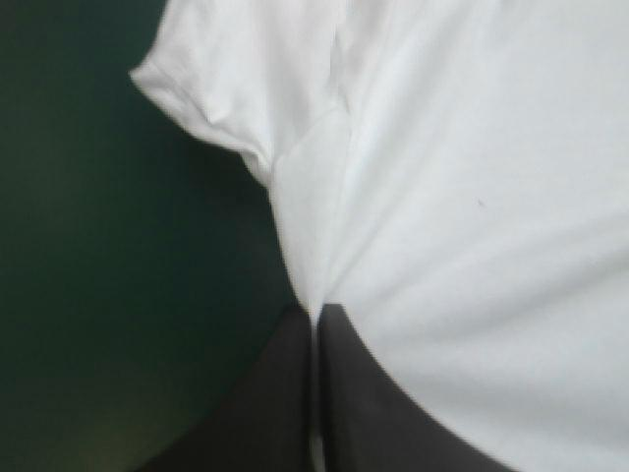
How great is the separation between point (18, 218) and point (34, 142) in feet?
0.124

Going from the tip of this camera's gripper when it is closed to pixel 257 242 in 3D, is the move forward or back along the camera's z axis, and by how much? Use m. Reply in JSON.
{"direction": "forward", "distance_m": 0.104}

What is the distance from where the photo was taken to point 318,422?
110 millimetres

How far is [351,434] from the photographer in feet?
0.219

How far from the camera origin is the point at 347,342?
0.313 ft

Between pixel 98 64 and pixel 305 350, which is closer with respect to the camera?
pixel 305 350

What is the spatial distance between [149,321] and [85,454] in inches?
2.31

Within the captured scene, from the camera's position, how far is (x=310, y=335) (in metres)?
0.101

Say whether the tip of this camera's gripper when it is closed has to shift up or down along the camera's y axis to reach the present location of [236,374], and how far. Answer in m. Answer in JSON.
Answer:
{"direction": "down", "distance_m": 0.039}

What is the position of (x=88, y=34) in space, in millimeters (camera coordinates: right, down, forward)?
(-112, -89, 248)

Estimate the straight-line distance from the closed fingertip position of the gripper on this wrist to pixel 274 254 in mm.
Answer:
104

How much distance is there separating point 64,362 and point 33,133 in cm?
10.9

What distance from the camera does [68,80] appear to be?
0.794ft

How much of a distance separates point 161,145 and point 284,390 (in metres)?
0.179

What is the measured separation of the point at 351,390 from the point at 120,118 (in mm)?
201

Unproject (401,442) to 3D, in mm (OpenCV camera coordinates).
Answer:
(12, 30, 64)

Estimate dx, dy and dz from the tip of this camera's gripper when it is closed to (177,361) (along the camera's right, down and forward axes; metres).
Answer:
(-0.060, 0.034, 0.093)

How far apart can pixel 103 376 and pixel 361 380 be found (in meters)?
0.168

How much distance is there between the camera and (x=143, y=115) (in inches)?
9.34

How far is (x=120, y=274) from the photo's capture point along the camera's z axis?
0.726 ft

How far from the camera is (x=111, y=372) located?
0.697ft

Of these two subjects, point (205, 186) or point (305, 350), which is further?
point (205, 186)

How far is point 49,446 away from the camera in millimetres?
205

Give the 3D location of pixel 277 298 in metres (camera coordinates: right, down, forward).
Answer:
(-0.015, 0.039, 0.218)

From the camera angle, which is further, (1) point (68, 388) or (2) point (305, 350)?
(1) point (68, 388)
